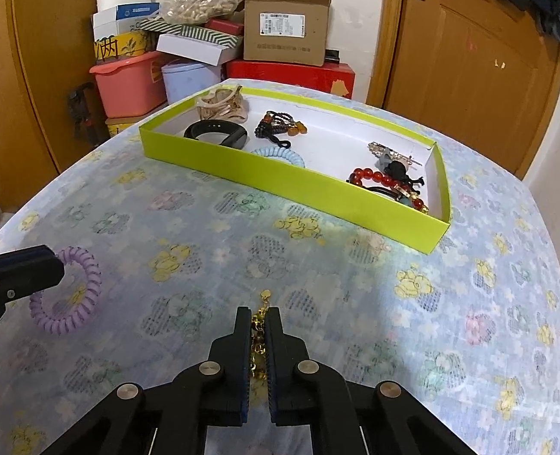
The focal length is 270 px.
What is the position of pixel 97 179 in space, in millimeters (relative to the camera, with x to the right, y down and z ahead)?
(-174, -50, 210)

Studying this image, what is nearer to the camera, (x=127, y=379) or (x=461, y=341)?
(x=127, y=379)

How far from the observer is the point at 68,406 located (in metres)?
0.080

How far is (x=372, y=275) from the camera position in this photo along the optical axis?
0.521 ft

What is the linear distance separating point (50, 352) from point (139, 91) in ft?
2.692

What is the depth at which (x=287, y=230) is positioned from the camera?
179 millimetres

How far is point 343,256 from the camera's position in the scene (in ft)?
0.547

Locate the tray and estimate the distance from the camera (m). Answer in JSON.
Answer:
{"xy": [291, 175], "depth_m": 0.183}

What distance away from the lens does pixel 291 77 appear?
2.348 ft

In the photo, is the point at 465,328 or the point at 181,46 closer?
the point at 465,328

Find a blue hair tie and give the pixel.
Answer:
[282, 156]

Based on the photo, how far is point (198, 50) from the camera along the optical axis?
59.5 centimetres

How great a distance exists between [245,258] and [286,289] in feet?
0.106

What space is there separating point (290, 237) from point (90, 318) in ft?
0.450

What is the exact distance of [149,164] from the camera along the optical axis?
228mm

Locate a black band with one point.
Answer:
(216, 127)

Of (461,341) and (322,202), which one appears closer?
(461,341)

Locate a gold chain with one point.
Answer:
[259, 339]

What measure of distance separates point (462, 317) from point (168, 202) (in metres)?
0.229

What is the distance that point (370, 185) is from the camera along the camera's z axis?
222 millimetres

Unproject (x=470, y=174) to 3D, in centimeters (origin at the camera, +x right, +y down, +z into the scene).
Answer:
(25.4, -7.5, 28.0)
